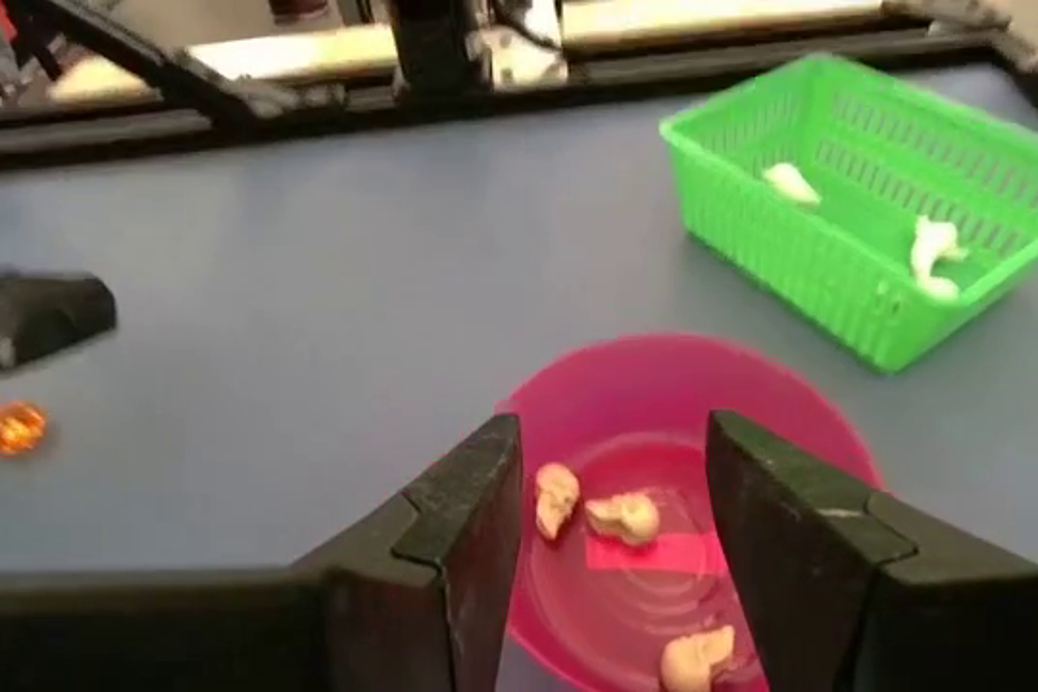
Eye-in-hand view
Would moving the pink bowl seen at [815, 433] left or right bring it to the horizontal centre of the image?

left

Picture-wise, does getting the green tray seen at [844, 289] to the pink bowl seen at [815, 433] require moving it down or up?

down

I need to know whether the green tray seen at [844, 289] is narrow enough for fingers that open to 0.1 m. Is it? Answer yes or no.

no

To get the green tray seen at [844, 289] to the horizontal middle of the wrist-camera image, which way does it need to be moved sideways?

left

